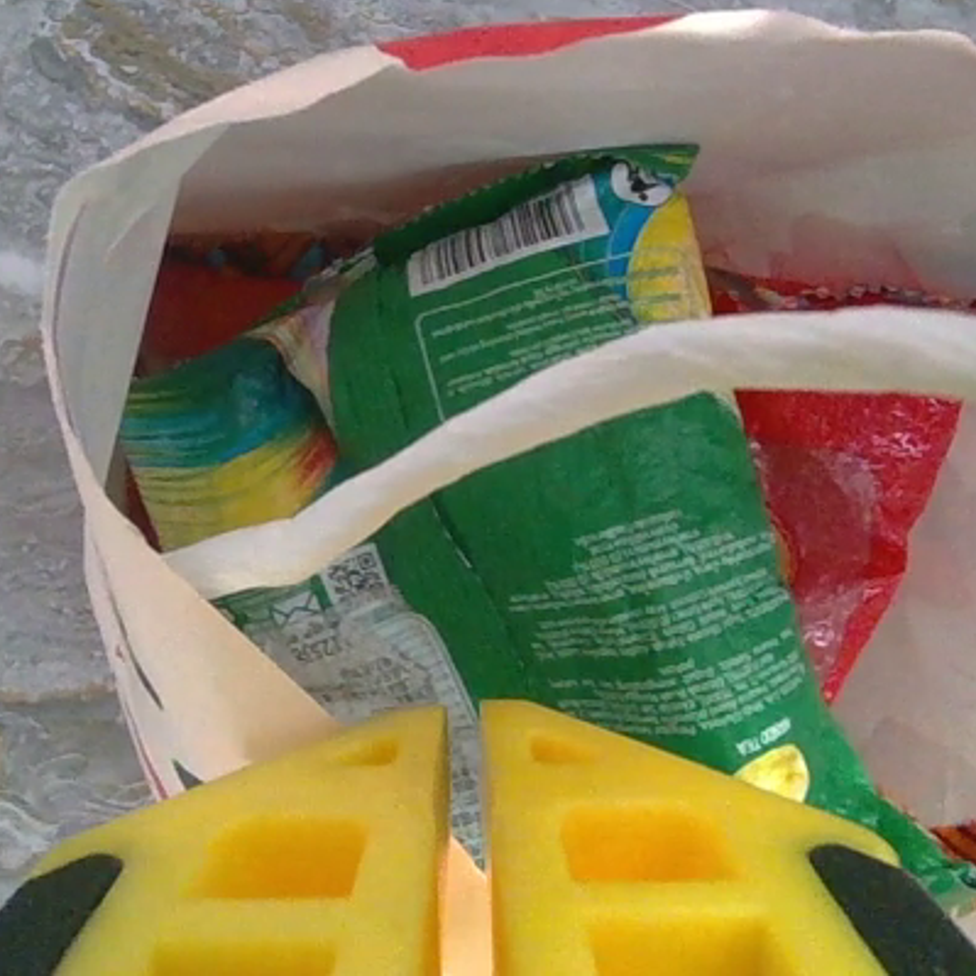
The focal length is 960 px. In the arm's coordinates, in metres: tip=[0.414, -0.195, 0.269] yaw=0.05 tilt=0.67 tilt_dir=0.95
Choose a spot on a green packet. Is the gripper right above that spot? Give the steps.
Green packet: pixel (605, 512)
Where the gripper would land: (240, 614)
Error right in the picture ≈ 0.042 m
Error up in the picture ≈ 0.020 m
Picture right, in the arm's axes = (cos(yaw), sin(yaw)) = (cos(0.05), sin(0.05)) = (0.999, 0.050)
Picture up, in the arm's axes = (-sin(yaw), cos(yaw)) = (-0.050, 0.999)
Move = error right * picture right + error up * picture up = 0.042 * (0.999, 0.050) + 0.020 * (-0.050, 0.999) = (0.041, 0.022) m
Target = tip + move = (0.414, -0.195) + (0.041, 0.022) = (0.455, -0.173) m
Distance to move = sqrt(0.041^2 + 0.022^2) = 0.047 m
Lined up (within 0.02 m)? 0.047 >= 0.02, so no
